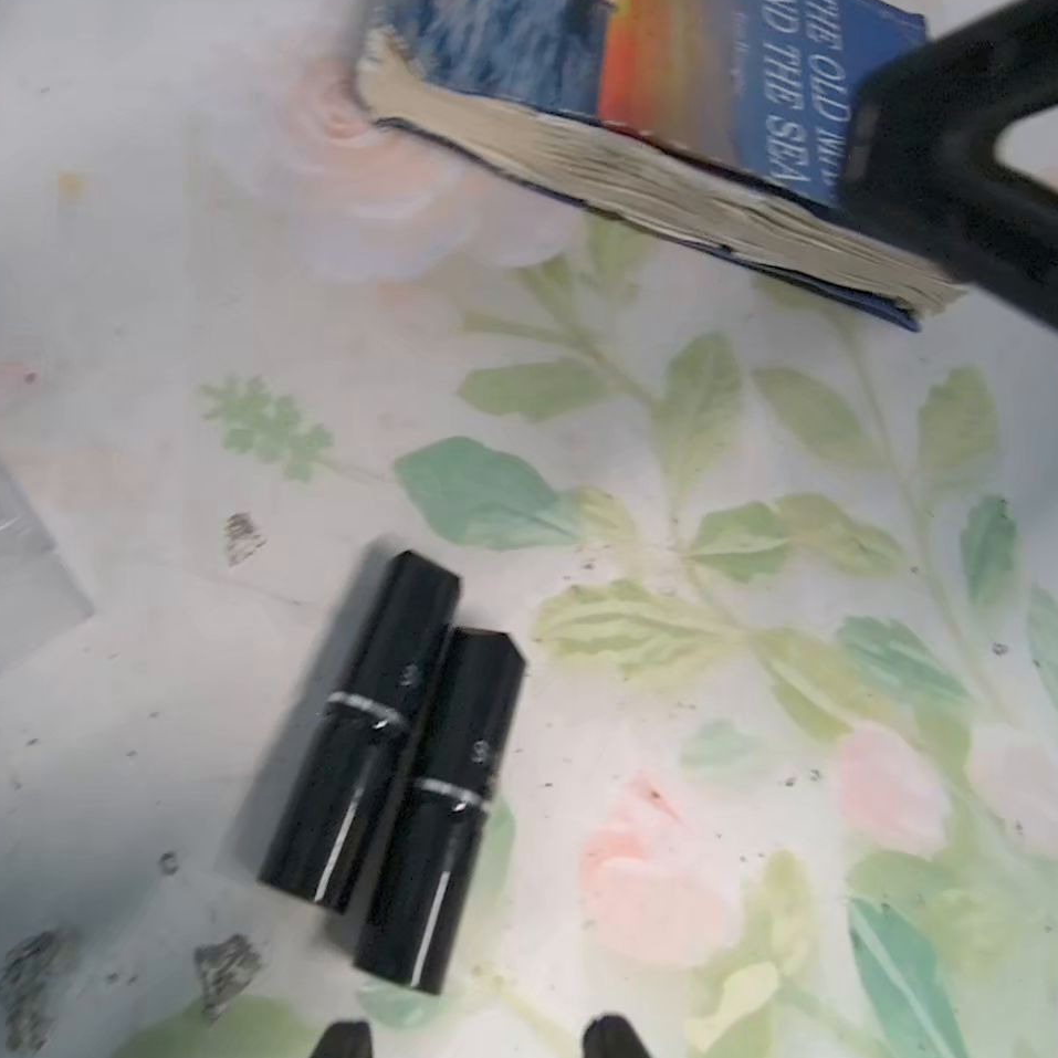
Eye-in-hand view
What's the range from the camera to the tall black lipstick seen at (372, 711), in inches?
Depth: 6.4 in.

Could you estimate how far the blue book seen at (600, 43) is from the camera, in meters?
The blue book seen at (600, 43) sits about 0.236 m away.

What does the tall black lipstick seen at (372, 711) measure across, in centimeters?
It's about 2.0 cm across.

